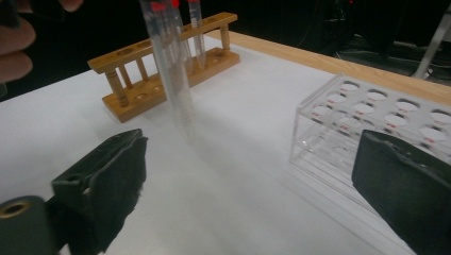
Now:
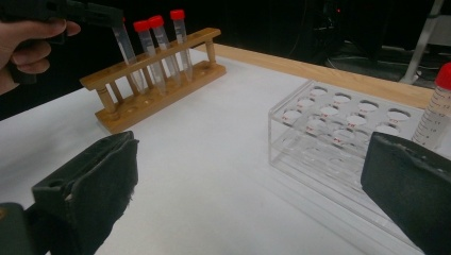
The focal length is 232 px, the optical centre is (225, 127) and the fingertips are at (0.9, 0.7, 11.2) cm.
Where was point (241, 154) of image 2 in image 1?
[260, 149]
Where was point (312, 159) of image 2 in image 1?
[339, 160]
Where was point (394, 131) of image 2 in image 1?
[439, 134]
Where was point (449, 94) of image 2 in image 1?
out of view
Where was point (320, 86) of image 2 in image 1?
[351, 81]
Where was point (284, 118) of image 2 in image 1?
[314, 114]
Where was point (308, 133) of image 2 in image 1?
[342, 132]
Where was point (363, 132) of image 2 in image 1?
[401, 133]
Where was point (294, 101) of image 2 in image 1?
[323, 96]
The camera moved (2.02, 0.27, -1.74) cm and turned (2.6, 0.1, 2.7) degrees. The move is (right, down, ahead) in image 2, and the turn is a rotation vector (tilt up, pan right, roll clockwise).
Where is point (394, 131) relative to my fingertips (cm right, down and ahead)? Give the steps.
Match in image 1: (439, 134)
Lens distortion: small
With the camera's turn undone = (439, 134) rotated by (-2.6, -0.1, -2.7) degrees = (439, 134)
Disparity in x = 439 - 394 = 45 px
Pixels from centre = 439 - 225 = 214 px
Depth = (focal length · move right - pixels from centre · move ahead) / disparity = (232 · 2.02 - 214 · (-1.74)) / 45 = (468.64 - (-372.36)) / 45 = 841 / 45 = 18.7 cm
Right of the camera ≈ 13.8 cm
Down from the camera ≈ 0.3 cm
From the fingertips = (right, down, depth) - fingertips = (13.8, 0.3, 18.7) - (0.9, 0.7, 11.2) = (12.9, -0.4, 7.5) cm
Between the fingers? no
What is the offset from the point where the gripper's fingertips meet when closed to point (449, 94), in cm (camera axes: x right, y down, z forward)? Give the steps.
Match in image 1: out of view, so can't triangulate
Estimated depth ≈ 13.8 cm
Right of the camera ≈ 13.5 cm
Down from the camera ≈ -2.0 cm
From the fingertips = (right, down, depth) - fingertips = (13.5, -2.0, 13.8) - (0.9, 0.7, 11.2) = (12.6, -2.7, 2.6) cm
Between the fingers? no
